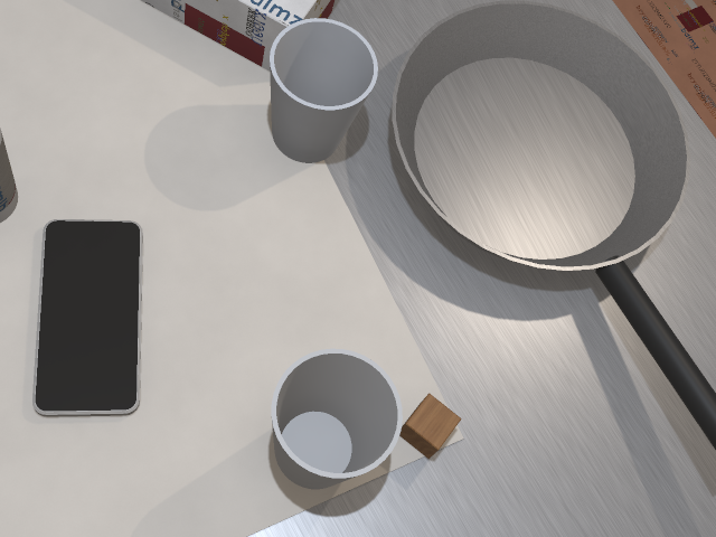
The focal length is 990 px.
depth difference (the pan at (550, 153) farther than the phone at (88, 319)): 13.2 cm
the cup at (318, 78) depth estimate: 75.3 cm
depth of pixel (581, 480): 70.2 cm
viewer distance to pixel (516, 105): 81.7 cm
